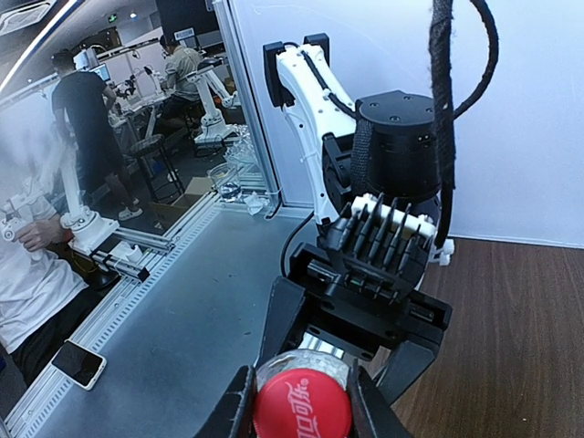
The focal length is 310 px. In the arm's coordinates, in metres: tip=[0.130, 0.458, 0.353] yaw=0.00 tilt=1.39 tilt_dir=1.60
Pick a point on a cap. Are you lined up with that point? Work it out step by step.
Cap: pixel (301, 406)
Spot straight below the gripper: (301, 383)
Offset right in the image ≈ 0.001 m
Offset up in the image ≈ -0.013 m
Image right, in the arm's axes = (cos(yaw), sin(yaw)) = (cos(0.00), sin(0.00)) = (1.000, 0.000)
Image up, in the arm's axes = (-sin(yaw), cos(yaw)) = (0.000, 1.000)
Move = offset right · image right + offset up · image up = 0.001 · (1.000, 0.000) + (-0.013) · (0.000, 1.000) = (0.001, -0.013) m
Target = tip + move = (0.130, 0.458) + (0.001, -0.013) = (0.131, 0.445) m
Length of the move = √(0.001² + (-0.013)²) = 0.013 m
Lined up (within 0.02 m)? 0.013 < 0.02, so yes
